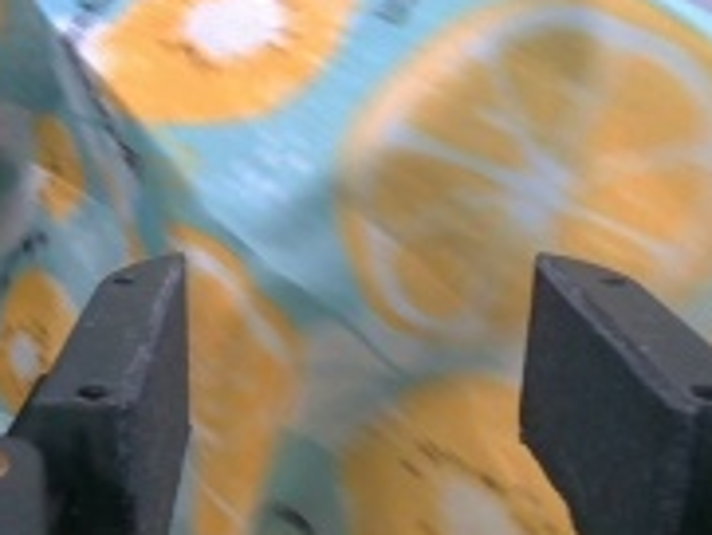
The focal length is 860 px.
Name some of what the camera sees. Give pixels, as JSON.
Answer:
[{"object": "cloth", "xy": [477, 131]}]

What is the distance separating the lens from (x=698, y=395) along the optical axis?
7.3cm

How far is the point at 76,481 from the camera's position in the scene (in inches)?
2.83

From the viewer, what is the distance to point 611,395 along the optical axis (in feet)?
0.272

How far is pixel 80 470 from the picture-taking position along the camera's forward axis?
0.072m

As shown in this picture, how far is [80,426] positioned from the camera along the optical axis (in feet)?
0.232

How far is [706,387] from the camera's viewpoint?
0.242ft

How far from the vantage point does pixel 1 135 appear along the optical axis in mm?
219
